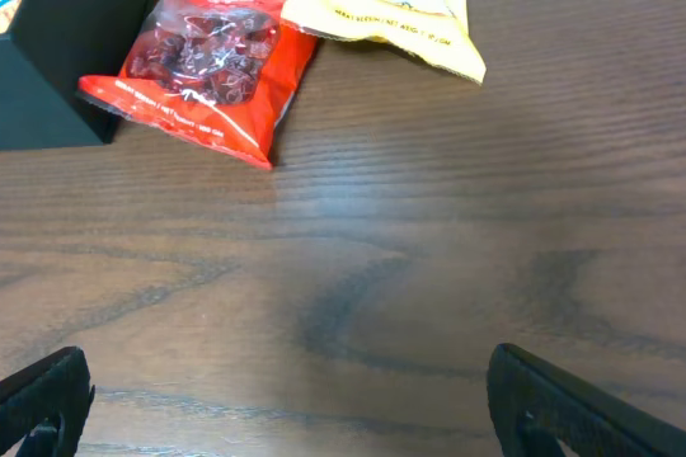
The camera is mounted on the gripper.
(1) how much distance between gripper fingers and the yellow bag at pixel [419, 24]
Options: 193 mm | 411 mm
Solution: 193 mm
